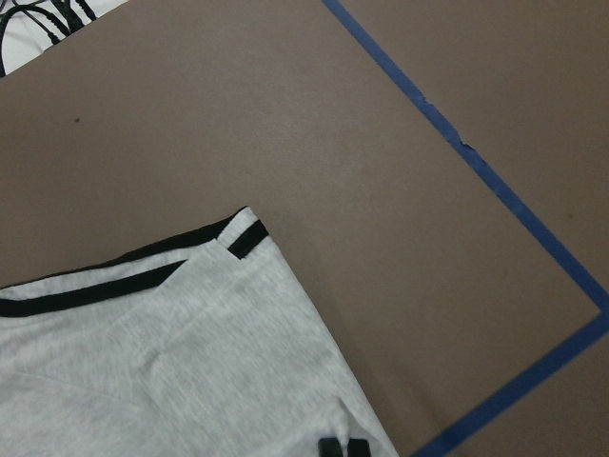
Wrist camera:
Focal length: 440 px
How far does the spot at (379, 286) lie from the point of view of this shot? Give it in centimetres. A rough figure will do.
I'd say 27 centimetres.
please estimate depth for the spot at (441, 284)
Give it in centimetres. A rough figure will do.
Looks like 27 centimetres.
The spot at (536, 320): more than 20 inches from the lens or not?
no
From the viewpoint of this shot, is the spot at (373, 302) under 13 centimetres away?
no
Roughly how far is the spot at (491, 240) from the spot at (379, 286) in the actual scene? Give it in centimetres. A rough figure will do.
Just about 8 centimetres.
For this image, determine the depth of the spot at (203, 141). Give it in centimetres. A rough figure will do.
It's about 32 centimetres away.
